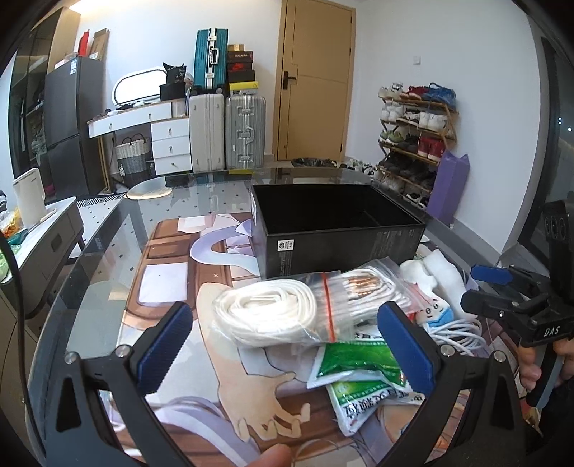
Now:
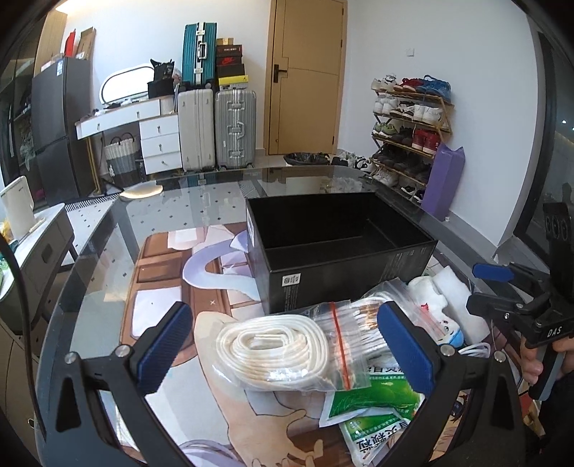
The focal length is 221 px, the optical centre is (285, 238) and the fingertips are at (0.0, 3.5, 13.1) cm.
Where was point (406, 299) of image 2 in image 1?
[396, 276]
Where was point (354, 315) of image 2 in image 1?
[344, 284]
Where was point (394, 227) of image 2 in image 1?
[387, 215]
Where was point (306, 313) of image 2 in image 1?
[299, 279]
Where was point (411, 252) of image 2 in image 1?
[399, 232]
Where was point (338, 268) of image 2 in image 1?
[330, 239]
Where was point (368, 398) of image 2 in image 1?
[354, 358]
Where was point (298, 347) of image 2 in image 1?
[289, 305]
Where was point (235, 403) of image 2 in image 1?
[228, 362]
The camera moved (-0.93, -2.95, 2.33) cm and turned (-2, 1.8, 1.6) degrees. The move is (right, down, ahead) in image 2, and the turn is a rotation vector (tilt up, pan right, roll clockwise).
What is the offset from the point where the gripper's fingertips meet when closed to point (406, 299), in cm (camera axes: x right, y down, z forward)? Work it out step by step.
Same point in image 1: (396, 276)
Lens distortion: too large to triangulate
Estimated depth: about 16.8 cm
Right of the camera: about 10.6 cm
Down from the camera: about 5.3 cm
Offset = (right, down, depth) - fingertips = (10.6, 5.3, 16.8) - (0.0, 3.5, 13.1) = (10.6, 1.8, 3.7) cm
Between the fingers? no
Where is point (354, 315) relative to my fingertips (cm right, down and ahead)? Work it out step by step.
Same point in image 1: (344, 284)
Lens distortion: too large to triangulate
Estimated depth: about 15.8 cm
Right of the camera: about 5.3 cm
Down from the camera: about 5.9 cm
Offset = (right, down, depth) - fingertips = (5.3, 5.9, 15.8) - (0.0, 3.5, 13.1) = (5.3, 2.4, 2.7) cm
Between the fingers? no
